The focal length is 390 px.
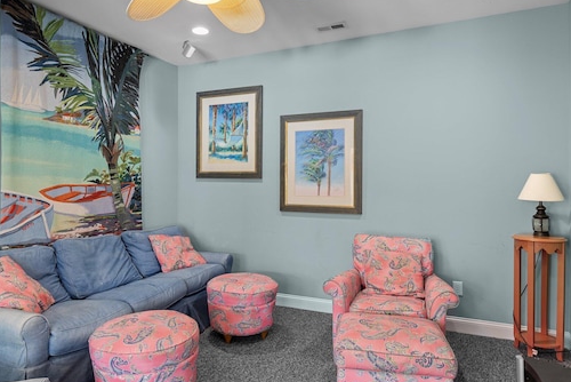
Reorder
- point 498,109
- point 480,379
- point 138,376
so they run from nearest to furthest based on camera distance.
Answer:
point 138,376 → point 480,379 → point 498,109

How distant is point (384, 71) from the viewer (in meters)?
3.64

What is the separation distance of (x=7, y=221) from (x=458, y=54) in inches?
150

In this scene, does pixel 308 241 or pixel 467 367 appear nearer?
pixel 467 367

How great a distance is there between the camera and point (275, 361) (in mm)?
2801

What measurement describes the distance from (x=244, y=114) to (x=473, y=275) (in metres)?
2.66

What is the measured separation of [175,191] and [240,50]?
1.75 meters

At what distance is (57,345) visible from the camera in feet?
7.05

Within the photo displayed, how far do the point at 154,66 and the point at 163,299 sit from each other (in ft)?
8.45

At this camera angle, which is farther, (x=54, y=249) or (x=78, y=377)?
(x=54, y=249)

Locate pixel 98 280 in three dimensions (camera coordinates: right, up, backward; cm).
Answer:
(-146, -70, -301)

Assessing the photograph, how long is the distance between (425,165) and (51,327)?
10.1 feet

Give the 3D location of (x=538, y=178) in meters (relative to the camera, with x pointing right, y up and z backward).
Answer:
(1.83, 0.09, -2.92)

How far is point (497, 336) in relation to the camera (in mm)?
3307

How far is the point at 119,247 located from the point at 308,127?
2095 millimetres

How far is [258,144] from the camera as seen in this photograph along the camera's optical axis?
4123 millimetres

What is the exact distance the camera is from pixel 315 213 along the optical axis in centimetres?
392

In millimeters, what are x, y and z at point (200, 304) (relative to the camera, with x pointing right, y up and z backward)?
(-745, -989, -3390)

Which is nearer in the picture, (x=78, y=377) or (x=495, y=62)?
(x=78, y=377)

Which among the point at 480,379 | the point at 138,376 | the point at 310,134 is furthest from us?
the point at 310,134

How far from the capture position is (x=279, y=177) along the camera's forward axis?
4.05m

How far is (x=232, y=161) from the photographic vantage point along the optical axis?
425 centimetres

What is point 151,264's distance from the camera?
3.51 meters
